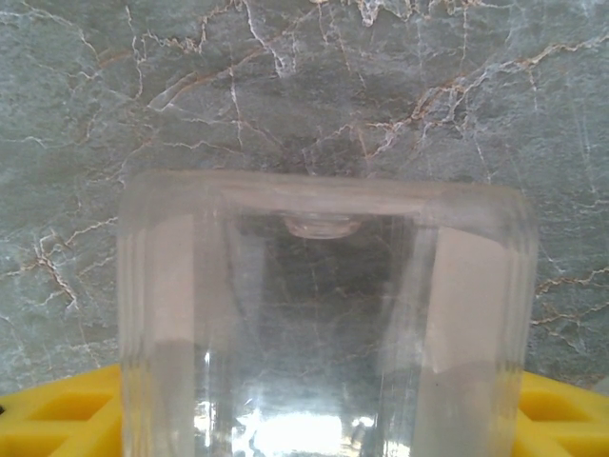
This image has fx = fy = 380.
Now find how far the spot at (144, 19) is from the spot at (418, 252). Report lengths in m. Around 0.093 m
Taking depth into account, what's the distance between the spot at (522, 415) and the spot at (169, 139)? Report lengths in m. Around 0.098 m
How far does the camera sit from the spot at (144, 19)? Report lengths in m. Around 0.094 m
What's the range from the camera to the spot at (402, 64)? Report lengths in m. Around 0.095 m
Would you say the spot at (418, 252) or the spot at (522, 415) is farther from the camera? The spot at (418, 252)
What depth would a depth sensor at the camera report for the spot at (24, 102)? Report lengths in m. Around 0.097 m
